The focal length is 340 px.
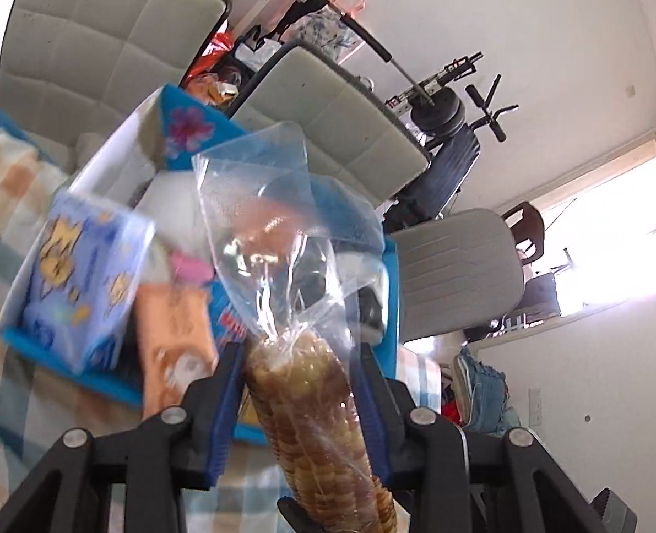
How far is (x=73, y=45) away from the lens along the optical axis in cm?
36.0

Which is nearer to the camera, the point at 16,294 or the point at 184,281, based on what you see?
the point at 16,294

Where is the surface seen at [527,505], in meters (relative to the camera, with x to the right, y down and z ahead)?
(0.042, 0.048, 0.047)

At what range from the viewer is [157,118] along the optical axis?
0.857 ft

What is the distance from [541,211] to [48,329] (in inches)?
128.81

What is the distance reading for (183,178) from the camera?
0.269 metres

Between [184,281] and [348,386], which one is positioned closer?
[348,386]

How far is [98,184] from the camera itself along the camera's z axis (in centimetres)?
21.4

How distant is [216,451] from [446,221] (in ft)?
3.785

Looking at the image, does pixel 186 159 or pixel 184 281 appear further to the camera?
pixel 186 159

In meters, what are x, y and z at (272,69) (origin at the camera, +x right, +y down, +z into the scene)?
(-0.088, -0.338, 0.503)

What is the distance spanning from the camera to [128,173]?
0.266 meters

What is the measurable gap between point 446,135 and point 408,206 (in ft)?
1.591

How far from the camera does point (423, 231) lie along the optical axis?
3.785 feet

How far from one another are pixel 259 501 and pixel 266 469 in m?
0.038

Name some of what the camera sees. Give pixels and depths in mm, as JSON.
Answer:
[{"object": "vacuum-packed corn cob", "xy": [321, 430], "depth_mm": 110}, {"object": "tray", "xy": [74, 369], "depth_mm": 139}, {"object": "orange packet", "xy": [178, 336], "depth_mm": 183}]

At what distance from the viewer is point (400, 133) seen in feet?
2.058

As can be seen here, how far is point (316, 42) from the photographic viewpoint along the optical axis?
167.8 centimetres
